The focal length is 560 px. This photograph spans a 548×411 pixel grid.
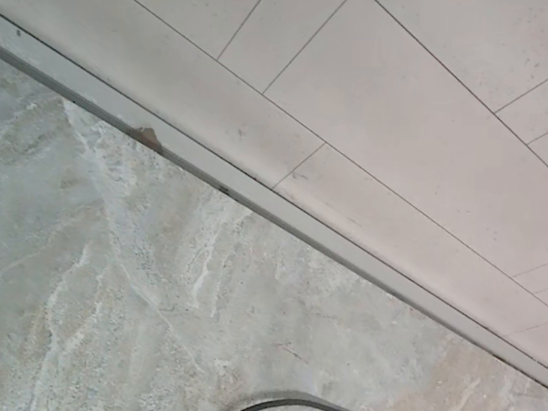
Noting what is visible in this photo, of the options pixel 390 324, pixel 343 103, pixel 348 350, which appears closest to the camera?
pixel 343 103

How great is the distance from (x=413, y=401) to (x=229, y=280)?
21.2 centimetres

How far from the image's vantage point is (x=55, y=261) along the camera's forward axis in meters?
0.416

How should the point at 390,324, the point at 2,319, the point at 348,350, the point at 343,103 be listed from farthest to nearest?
the point at 390,324, the point at 348,350, the point at 343,103, the point at 2,319

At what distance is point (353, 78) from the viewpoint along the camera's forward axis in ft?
1.370

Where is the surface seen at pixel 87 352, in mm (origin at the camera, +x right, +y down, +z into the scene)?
(-121, 95, 403)

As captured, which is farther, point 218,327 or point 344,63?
point 218,327

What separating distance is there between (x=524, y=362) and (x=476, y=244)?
0.210 metres

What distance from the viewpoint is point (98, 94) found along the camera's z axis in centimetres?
47.9

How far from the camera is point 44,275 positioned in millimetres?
409

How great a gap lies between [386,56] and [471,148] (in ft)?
0.316

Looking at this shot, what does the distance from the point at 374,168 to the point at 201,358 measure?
20.1 centimetres

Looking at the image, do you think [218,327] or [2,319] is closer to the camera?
[2,319]

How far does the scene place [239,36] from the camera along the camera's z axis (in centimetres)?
42.5

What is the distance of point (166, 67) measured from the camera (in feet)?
1.544

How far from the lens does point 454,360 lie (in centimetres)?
56.2

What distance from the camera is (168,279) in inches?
17.59

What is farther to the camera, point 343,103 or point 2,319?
point 343,103

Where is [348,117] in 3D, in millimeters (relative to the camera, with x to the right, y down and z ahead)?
(59, -60, 448)

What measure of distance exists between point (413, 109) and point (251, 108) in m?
0.129

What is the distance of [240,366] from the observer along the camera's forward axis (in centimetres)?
44.9

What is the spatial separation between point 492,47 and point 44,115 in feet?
0.997

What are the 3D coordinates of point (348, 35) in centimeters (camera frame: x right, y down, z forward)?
(5.2, -10.0, 39.1)
